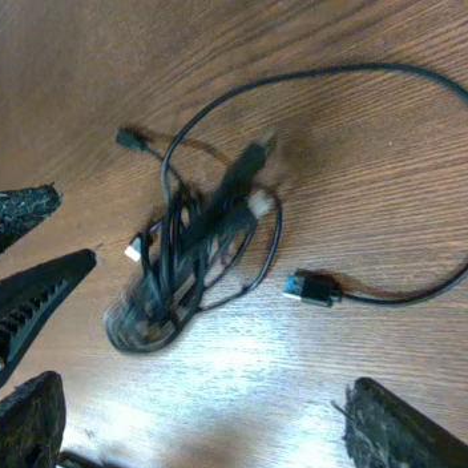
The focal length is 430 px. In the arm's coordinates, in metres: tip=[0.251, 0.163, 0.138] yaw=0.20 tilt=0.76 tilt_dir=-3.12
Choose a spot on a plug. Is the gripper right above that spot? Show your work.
Plug: pixel (314, 289)
Going straight down, the gripper lands at: (430, 243)
Gap right in the image ≈ -0.055 m
Gap up in the image ≈ -0.038 m
Image right, in the arm's axes = (cos(yaw), sin(yaw)) = (cos(0.20), sin(0.20)) = (0.980, 0.199)
Image up, in the arm's axes = (-sin(yaw), cos(yaw)) = (-0.199, 0.980)
Move = gap right × image right + gap up × image up = -0.055 × (0.980, 0.199) + (-0.038) × (-0.199, 0.980) = (-0.046, -0.048) m
New position = tip + move = (0.251, 0.163) + (-0.046, -0.048) = (0.205, 0.115) m
Distance to move = √((-0.046)² + (-0.048)²) = 0.066 m
Lined up (within 0.02 m)? 0.066 ≥ 0.02, so no
